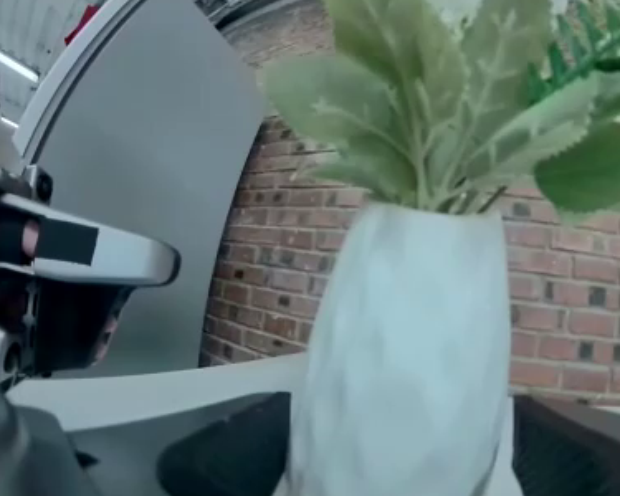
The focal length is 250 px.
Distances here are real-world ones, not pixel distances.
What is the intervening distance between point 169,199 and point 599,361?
1.021 m

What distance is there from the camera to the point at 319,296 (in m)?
0.611

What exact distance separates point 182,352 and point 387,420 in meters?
0.764

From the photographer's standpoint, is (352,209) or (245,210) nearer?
(352,209)

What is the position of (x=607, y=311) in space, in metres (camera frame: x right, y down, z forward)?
(0.573, 0.121, 0.254)

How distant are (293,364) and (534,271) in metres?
0.536

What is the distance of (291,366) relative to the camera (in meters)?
0.477

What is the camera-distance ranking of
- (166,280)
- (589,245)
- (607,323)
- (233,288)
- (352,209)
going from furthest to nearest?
(233,288), (352,209), (589,245), (607,323), (166,280)

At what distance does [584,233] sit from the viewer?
1.039 feet

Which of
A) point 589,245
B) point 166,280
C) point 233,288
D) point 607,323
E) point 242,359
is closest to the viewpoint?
point 166,280

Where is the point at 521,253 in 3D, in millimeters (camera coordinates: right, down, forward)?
(424, 5, 387)

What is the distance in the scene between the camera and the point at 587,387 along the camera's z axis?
0.240m

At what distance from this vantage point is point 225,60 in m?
0.640

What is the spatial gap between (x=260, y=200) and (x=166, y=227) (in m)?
0.288

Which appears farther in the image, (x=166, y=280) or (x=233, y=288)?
(x=233, y=288)

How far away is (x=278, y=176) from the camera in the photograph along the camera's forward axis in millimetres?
794

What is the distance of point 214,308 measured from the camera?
80.2cm

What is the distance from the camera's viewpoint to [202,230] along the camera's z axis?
700mm

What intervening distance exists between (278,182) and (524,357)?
79.2 cm

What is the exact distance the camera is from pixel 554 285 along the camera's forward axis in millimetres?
334

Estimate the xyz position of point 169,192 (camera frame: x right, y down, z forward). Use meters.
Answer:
(-0.342, -0.133, 0.610)

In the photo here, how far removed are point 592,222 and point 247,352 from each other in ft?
3.054
